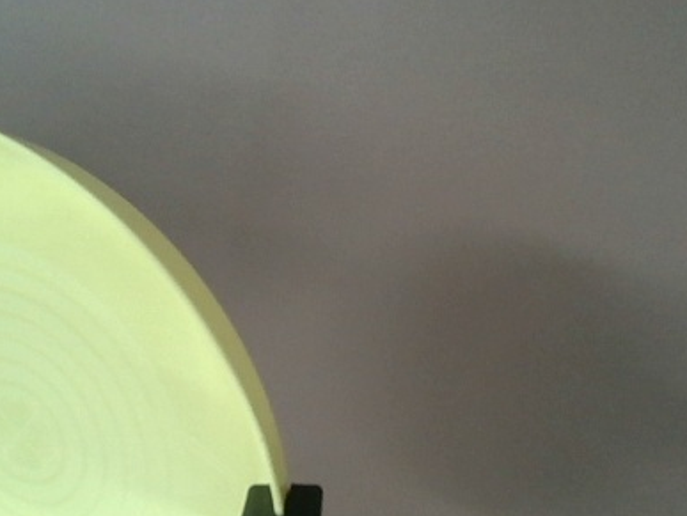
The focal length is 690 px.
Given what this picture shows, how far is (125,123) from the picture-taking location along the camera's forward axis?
524 millimetres

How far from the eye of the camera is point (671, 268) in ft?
1.39

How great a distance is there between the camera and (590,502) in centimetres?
47.7

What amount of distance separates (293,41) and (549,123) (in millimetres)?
176

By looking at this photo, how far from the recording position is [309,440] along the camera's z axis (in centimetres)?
54.1

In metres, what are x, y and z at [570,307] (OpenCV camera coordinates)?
(0.148, 0.033, 0.448)

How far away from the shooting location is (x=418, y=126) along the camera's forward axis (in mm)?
452

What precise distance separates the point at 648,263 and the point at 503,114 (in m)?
0.13

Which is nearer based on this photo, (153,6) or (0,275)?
(0,275)

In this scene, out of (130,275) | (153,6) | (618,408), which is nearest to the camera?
(130,275)

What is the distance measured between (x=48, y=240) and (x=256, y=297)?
1.174ft

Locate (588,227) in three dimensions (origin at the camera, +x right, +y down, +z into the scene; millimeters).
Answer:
(153, -19, 433)

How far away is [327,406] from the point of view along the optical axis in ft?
1.73

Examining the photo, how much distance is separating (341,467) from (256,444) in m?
0.40

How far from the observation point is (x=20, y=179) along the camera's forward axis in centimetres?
16.3

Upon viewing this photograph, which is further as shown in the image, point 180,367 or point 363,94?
point 363,94

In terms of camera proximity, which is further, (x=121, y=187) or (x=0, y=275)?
(x=121, y=187)

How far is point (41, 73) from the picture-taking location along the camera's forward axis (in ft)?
1.76

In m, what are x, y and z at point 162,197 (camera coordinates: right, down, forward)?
(-0.140, -0.046, 0.529)

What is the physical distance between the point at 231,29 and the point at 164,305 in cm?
36.2

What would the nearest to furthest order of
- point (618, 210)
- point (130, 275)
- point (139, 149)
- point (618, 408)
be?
point (130, 275) < point (618, 210) < point (618, 408) < point (139, 149)

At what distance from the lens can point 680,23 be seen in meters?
0.39

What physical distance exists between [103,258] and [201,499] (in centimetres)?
6.7
